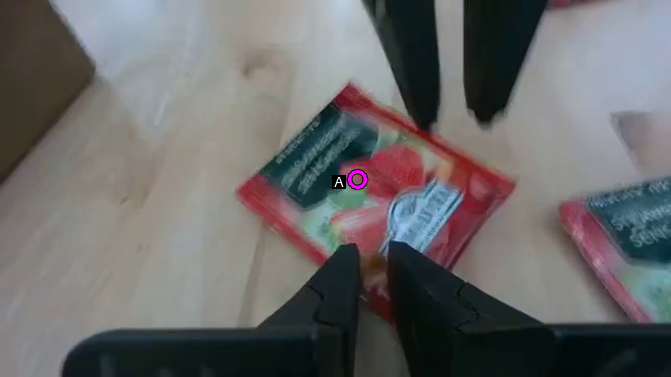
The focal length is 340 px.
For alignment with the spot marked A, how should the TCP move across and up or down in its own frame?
0.4 cm to the left, then 2.0 cm up
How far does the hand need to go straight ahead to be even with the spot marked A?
1.2 cm
